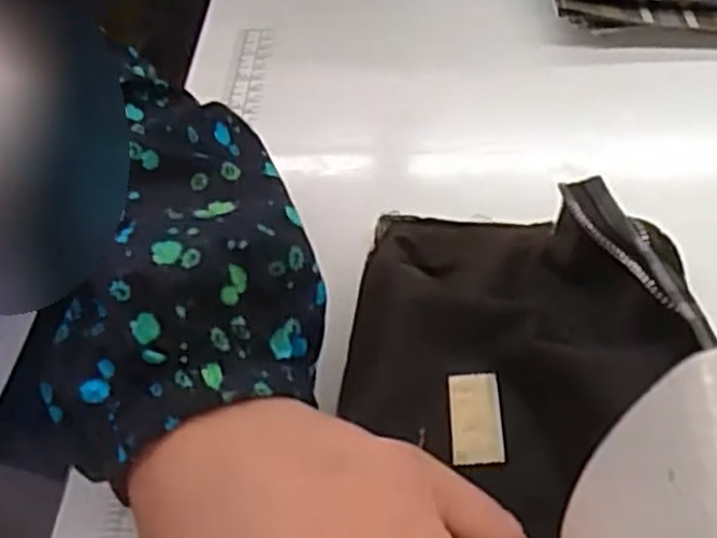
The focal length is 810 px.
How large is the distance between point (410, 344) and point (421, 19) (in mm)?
266

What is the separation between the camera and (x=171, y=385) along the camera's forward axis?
0.26 metres

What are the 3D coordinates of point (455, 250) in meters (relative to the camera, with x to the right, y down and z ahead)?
(0.046, -0.009, 0.387)

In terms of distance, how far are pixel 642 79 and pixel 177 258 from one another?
333mm

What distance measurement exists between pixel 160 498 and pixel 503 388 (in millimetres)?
130

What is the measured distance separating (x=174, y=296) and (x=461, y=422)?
0.12 metres

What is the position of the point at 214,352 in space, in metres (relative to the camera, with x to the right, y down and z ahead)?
(-0.045, 0.026, 0.263)

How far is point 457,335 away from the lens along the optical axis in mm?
314

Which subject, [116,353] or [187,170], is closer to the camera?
[116,353]

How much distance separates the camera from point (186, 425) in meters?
0.25

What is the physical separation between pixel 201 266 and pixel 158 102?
12.6 cm

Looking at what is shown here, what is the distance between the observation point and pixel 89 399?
0.871 ft

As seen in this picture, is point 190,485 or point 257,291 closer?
point 190,485

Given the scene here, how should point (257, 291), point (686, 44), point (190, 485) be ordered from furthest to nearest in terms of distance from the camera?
point (686, 44) > point (257, 291) > point (190, 485)

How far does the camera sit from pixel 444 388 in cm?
31.1

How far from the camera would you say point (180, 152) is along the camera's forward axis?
31.8 cm

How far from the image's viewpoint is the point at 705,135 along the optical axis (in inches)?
18.87

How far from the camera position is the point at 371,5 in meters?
0.52

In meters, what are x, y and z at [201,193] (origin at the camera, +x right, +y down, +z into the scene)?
(-0.060, -0.030, 0.315)

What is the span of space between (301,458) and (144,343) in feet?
0.20

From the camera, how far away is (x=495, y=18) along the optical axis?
0.50 meters

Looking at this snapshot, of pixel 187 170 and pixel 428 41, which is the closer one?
pixel 187 170

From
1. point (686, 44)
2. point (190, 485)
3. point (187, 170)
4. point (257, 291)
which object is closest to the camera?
point (190, 485)
